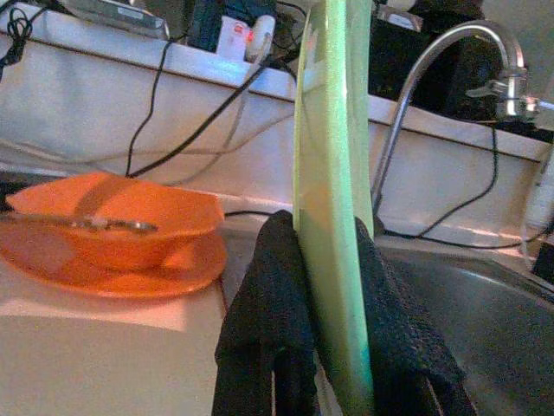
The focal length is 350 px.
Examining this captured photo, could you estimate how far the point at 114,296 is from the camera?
0.288 meters

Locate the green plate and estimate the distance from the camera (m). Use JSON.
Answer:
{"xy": [333, 217], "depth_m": 0.062}

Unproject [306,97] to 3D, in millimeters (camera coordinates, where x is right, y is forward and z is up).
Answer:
(5, 76, 24)

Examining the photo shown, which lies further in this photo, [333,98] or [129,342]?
[129,342]

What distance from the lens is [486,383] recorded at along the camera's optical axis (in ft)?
1.822

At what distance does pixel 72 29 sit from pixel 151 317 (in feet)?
1.225

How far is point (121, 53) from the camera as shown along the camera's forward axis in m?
0.449

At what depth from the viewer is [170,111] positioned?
1.636ft

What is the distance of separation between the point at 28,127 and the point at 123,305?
0.331m

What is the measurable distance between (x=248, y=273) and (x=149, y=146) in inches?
18.96

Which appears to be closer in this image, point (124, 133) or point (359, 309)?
point (359, 309)

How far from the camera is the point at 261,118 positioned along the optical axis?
0.538 meters

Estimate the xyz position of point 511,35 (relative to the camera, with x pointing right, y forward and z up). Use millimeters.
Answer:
(252, 384, 192)

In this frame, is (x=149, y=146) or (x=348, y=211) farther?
(x=149, y=146)

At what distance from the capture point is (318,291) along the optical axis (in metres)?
0.068

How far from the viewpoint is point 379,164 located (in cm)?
56.2

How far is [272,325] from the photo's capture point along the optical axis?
0.060 m

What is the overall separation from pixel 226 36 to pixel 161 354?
44.9 centimetres

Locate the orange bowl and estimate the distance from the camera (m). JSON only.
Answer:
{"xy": [130, 251], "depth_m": 0.307}
